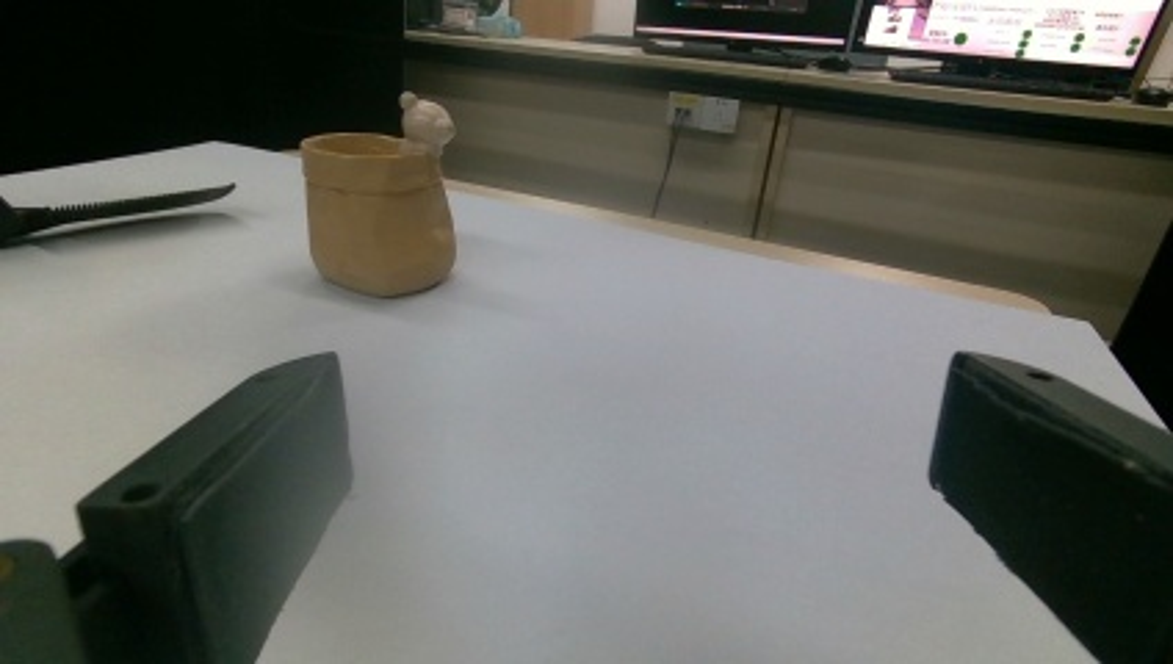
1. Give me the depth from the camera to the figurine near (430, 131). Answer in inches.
Estimated at 12.8 inches.
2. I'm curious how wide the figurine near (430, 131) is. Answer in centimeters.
2.6 centimeters wide.
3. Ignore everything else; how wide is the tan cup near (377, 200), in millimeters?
I'd estimate 76 millimeters.
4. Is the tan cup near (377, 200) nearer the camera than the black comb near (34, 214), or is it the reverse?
The tan cup is closer.
